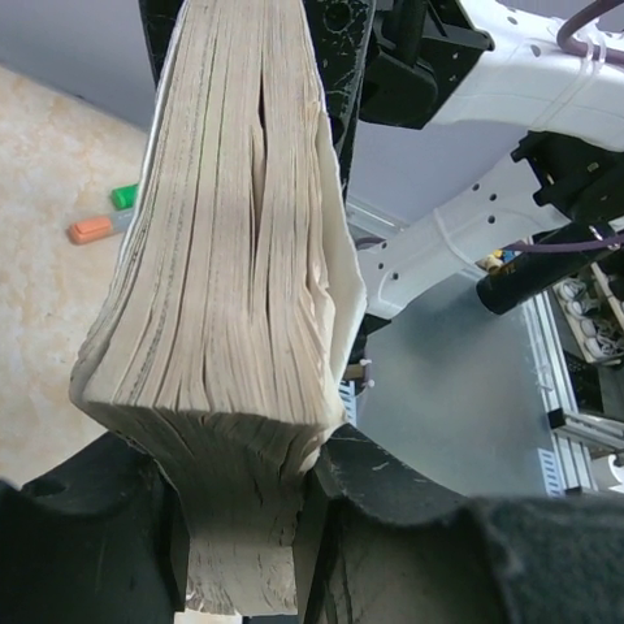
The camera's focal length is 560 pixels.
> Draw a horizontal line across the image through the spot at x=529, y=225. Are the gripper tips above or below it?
Below
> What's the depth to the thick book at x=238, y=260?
About 8.7 centimeters
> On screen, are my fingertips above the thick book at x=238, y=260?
No
